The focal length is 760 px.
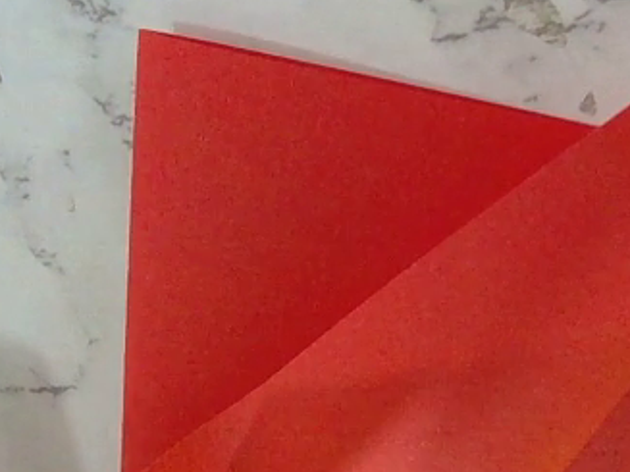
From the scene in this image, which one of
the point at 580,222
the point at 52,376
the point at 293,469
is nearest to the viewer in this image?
the point at 580,222

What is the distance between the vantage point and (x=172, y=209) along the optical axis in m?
0.102

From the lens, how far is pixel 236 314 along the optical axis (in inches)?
3.93

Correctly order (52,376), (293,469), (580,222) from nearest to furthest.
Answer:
(580,222) → (293,469) → (52,376)

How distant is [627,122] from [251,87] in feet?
0.145

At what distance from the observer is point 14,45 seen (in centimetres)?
11.3

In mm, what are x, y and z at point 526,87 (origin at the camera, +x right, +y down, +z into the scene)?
(22, -16, 77)

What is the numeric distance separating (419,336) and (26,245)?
0.071 meters

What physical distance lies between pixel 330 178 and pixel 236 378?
1.22 inches

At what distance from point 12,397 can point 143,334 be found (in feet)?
0.123

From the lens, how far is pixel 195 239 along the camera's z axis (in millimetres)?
101

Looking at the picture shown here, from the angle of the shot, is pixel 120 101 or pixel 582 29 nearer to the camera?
pixel 582 29

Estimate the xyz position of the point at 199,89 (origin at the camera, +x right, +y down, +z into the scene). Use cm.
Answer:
(-1.4, -1.8, 9.6)

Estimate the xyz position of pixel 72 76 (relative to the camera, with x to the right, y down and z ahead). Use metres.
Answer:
(-0.033, -0.022, 0.109)

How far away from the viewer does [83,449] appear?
0.127 metres

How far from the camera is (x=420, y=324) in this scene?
0.254ft

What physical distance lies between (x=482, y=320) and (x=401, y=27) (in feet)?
0.110

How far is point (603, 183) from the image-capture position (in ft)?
0.219

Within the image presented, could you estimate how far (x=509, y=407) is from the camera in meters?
0.072

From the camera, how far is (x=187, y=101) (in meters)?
0.097

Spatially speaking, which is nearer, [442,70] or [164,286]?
[442,70]

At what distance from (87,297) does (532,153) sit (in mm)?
72

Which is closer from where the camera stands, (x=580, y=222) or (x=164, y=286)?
(x=580, y=222)
